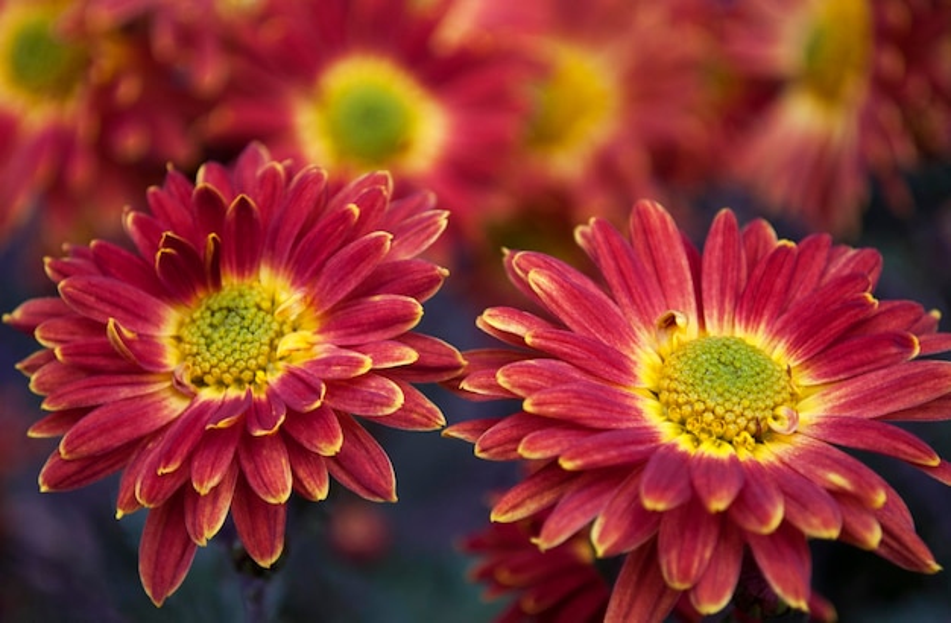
How far away from the viewer does the flower petal seen at (117, 304) sit, in mm? Somewhere near 217 millimetres.
Determine the distance from the flower head seen at (237, 351) to the red petal seen at (872, 438). Use mm. My estimate is 78 millimetres.
So how far is the flower petal seen at (117, 304) from the spot at (180, 265), in mm? 9 millimetres
From the spot at (280, 423), how far is the spot at (707, 512), in mm? I get 49 millimetres.
depth of the flower head seen at (237, 351)
Use mm. The depth is 221 millimetres.
Please report the distance between the lens and the red petal seen at (872, 438). Use mm. It's roughly 200 millimetres from the lens.
How far into the scene is the spot at (485, 134), counting from the camera, in mm? Close to 327 millimetres.
